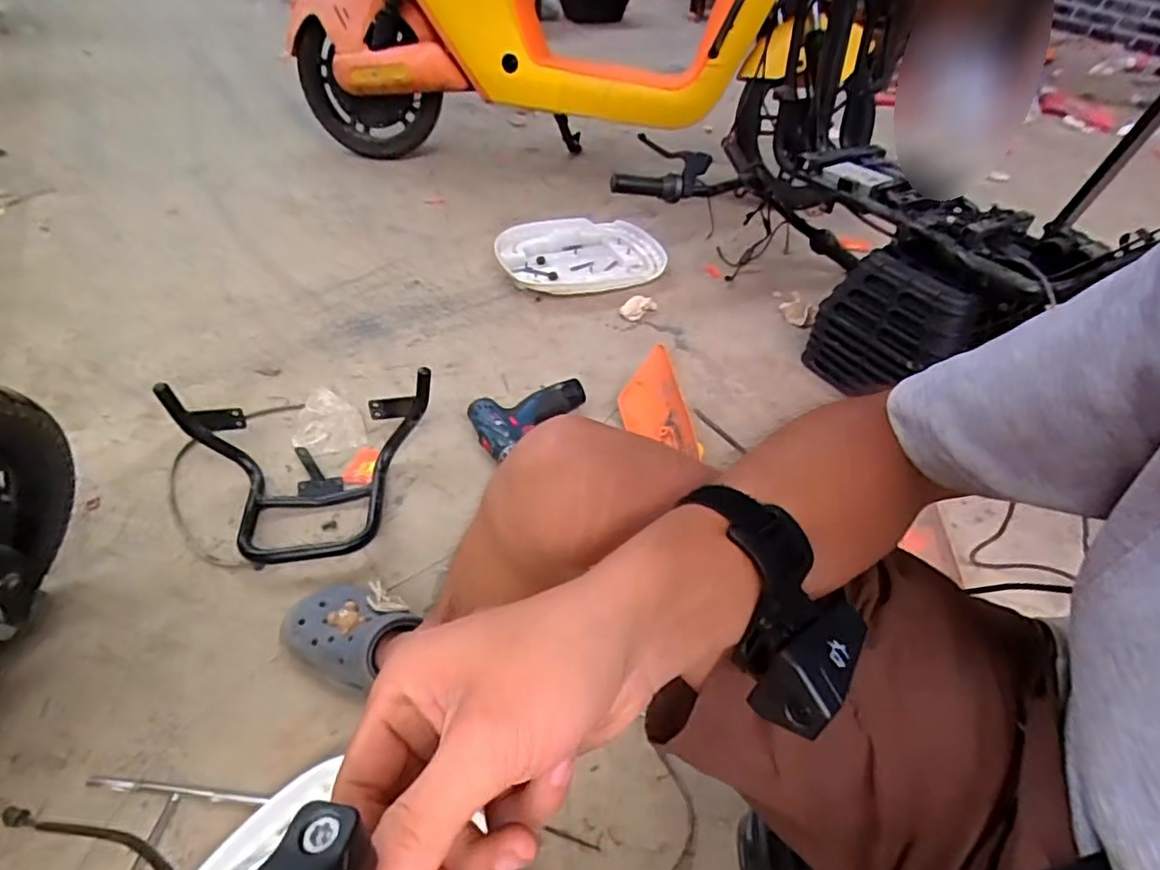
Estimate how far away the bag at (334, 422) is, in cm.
97.8
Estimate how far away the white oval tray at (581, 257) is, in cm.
137.1
